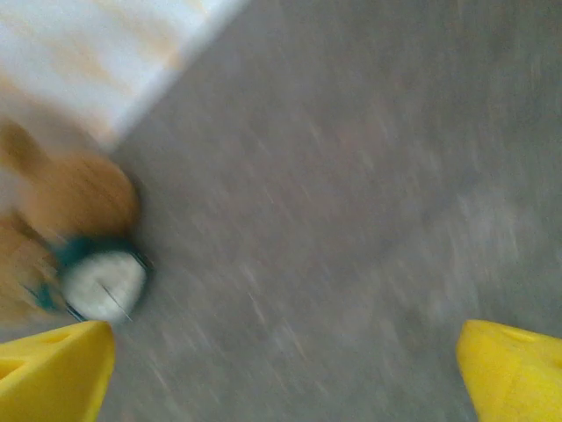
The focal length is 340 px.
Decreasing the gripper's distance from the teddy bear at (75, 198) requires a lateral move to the left.
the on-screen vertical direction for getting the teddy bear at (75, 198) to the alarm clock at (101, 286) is down
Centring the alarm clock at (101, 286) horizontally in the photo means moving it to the right.
